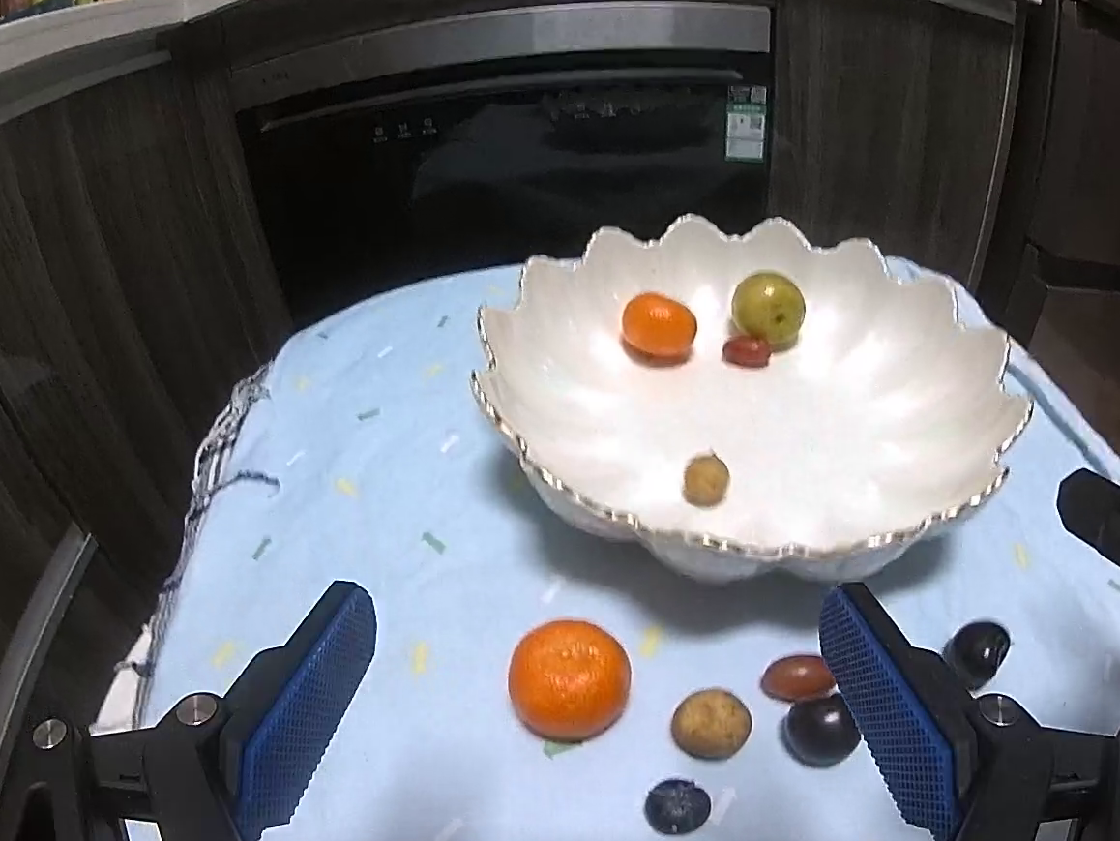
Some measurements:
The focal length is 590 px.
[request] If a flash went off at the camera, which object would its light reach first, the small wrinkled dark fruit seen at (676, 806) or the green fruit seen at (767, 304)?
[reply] the small wrinkled dark fruit
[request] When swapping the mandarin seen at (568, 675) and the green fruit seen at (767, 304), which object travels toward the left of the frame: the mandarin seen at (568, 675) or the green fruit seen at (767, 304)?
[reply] the green fruit
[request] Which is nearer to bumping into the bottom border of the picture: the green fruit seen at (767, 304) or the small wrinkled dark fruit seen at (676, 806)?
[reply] the small wrinkled dark fruit
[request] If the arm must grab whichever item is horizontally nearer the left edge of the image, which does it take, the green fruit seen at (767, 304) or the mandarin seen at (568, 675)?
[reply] the mandarin
